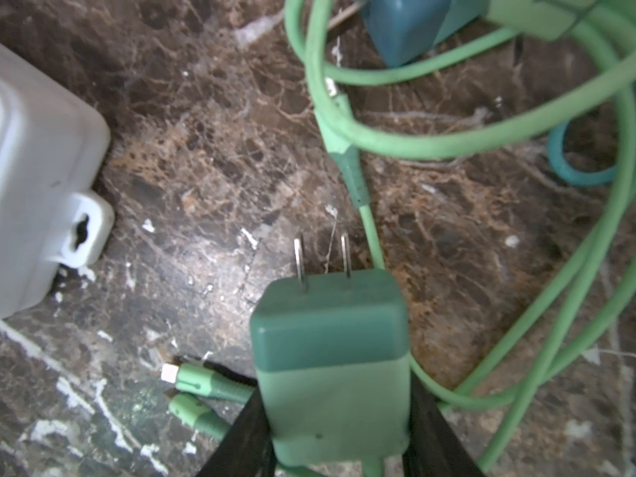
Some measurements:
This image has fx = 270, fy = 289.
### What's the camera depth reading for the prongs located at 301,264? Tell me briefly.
Roughly 0.086 m from the viewpoint.

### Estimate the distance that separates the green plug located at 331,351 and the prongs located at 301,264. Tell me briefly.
approx 0.027 m

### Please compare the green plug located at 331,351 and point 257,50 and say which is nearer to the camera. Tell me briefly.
Closer: the green plug located at 331,351

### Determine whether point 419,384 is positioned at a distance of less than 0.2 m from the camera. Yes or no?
Yes

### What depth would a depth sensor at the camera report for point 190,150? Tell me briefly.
Maybe 0.100 m.

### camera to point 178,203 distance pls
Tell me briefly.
Depth: 0.103 m.

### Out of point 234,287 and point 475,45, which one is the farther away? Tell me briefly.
Point 234,287 is the farther one.

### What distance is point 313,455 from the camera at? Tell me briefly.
It's roughly 0.076 m from the lens.

